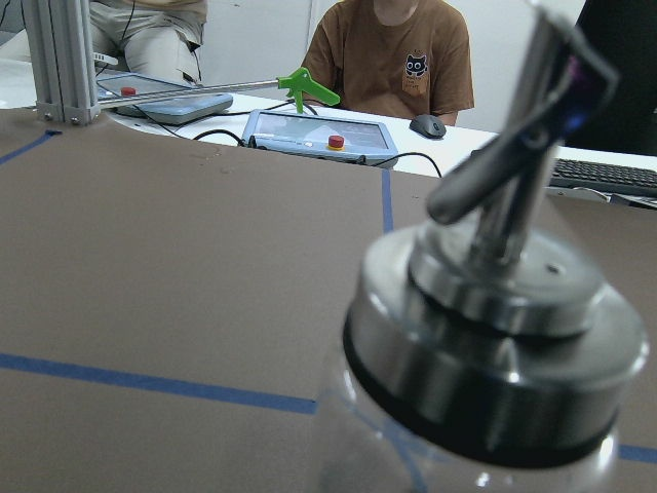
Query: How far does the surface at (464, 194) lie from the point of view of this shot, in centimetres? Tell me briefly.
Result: It's roughly 7.8 cm from the lens.
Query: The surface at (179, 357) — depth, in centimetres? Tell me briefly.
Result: Approximately 28.4 cm.
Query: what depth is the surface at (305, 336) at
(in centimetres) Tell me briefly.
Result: 31.7 cm from the camera.
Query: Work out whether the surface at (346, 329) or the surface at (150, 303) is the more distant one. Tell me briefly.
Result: The surface at (150, 303) is the farther one.
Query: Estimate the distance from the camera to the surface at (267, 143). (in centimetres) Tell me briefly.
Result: Somewhere near 85.8 cm.
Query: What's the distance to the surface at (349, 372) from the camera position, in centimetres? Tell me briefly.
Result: The camera is 9.1 cm from the surface at (349, 372).
